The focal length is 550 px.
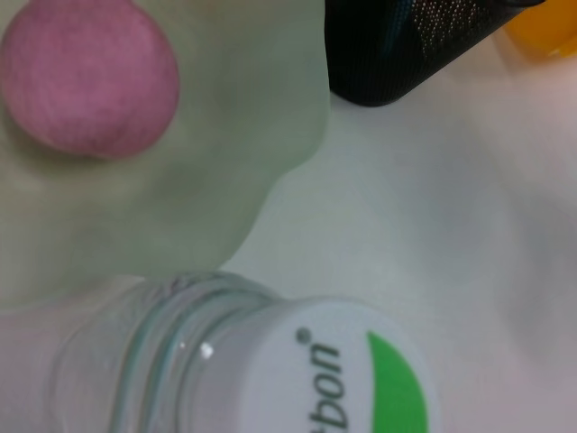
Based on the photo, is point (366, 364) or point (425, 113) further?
point (425, 113)

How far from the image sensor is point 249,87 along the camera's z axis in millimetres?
273

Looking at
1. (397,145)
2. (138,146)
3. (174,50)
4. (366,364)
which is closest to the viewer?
(366,364)

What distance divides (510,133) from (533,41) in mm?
60

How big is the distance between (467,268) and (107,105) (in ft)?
0.724

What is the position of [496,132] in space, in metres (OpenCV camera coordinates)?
(0.139, -0.056, 0.360)

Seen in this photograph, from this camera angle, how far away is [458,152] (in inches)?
13.42

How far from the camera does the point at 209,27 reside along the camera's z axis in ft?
0.918

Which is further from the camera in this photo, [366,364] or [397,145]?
[397,145]

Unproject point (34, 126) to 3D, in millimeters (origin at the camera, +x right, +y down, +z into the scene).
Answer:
(-92, -34, 207)

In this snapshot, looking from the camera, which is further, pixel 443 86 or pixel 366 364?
pixel 443 86

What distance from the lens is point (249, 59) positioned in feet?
0.893

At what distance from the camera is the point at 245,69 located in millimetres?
273

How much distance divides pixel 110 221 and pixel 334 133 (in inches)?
5.17

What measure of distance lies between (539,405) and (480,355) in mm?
50

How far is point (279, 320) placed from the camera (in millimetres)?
75

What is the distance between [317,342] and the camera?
7.6 cm

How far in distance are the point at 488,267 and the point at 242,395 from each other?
0.289 meters

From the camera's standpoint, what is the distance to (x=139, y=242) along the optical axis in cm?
24.3

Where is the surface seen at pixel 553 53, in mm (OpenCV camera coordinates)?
(172, -105, 352)

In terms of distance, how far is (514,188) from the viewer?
0.355 meters

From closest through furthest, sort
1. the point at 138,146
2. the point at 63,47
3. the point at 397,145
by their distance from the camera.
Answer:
the point at 63,47
the point at 138,146
the point at 397,145
